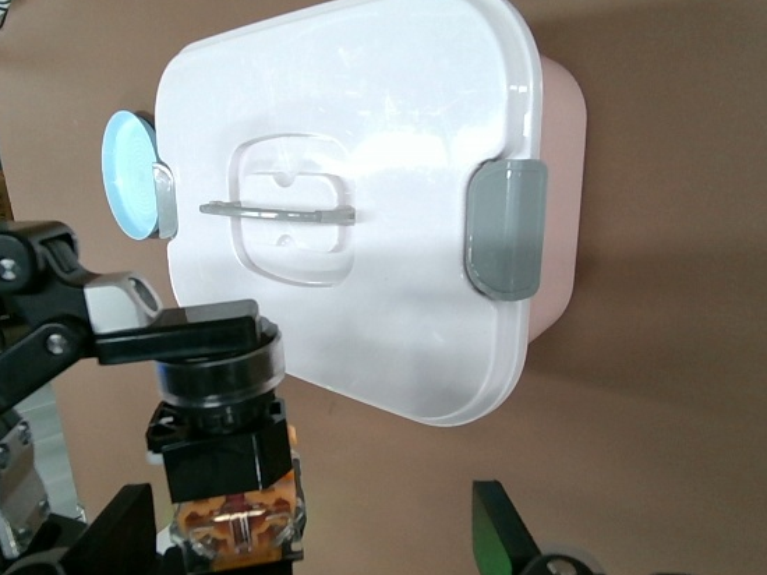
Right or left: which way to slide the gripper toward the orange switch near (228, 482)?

left

